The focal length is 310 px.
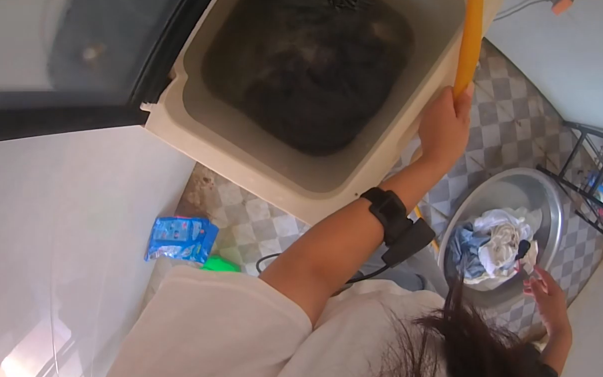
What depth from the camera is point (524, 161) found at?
123.6cm

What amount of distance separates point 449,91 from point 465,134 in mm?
69

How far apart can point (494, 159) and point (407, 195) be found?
1225 millimetres

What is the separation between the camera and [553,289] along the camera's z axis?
38.1 centimetres

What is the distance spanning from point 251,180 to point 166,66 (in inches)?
8.39

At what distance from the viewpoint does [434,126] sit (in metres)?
0.374

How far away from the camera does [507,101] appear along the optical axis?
3.802 feet

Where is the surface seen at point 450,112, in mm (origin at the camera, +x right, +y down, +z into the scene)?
(197, -103, 366)

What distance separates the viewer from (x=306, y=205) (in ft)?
1.460

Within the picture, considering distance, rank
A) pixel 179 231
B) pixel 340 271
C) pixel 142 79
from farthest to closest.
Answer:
pixel 179 231 → pixel 142 79 → pixel 340 271

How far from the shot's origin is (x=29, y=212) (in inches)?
16.28

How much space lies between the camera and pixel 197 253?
146.2cm

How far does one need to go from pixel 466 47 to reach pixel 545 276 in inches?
16.92

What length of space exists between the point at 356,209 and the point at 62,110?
43.2 centimetres

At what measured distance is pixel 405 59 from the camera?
698mm

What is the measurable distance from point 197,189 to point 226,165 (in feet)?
3.359

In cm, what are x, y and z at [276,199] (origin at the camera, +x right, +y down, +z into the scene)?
(-3.7, 1.6, 44.8)

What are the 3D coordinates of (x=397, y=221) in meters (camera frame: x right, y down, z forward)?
(0.113, 0.038, 0.348)

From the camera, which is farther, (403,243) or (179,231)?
(179,231)

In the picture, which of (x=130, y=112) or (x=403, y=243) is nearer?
(x=403, y=243)

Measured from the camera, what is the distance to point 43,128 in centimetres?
33.2

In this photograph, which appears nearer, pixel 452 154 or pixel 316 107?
pixel 452 154

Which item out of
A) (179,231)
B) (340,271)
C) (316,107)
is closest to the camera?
(340,271)
